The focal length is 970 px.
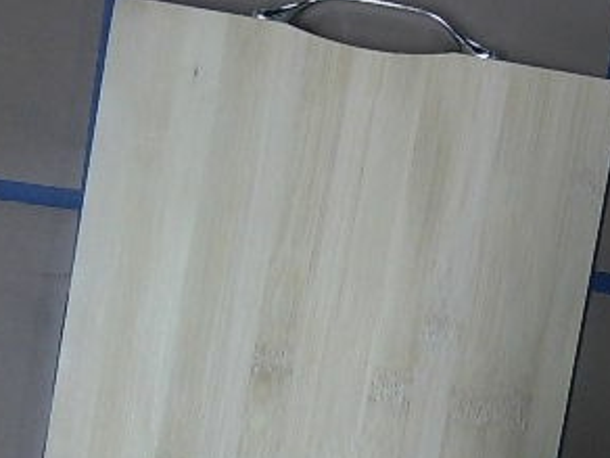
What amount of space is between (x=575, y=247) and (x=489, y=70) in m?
0.093

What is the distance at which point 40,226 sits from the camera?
496 mm

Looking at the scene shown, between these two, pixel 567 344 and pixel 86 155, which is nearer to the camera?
pixel 567 344

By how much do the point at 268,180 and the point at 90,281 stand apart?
0.323 feet

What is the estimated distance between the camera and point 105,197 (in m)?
0.483

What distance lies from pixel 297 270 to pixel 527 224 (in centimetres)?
11.2

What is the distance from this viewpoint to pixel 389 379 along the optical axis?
463 millimetres

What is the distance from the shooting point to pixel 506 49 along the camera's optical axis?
1.500 feet

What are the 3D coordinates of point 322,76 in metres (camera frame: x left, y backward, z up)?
(-0.009, -0.465, 0.072)

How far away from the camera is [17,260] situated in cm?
49.8

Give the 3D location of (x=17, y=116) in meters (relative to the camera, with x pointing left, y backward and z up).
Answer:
(0.137, -0.496, 0.054)

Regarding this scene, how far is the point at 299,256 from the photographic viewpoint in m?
0.468

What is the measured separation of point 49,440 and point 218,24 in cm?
21.7

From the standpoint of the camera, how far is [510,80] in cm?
44.9

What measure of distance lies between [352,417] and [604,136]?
0.590 ft

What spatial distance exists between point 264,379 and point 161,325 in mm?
56

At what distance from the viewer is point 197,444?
0.478 meters

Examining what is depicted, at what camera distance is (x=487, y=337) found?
455mm

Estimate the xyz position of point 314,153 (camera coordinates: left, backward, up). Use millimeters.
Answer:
(-5, -466, 36)

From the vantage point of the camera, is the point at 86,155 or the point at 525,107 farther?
the point at 86,155
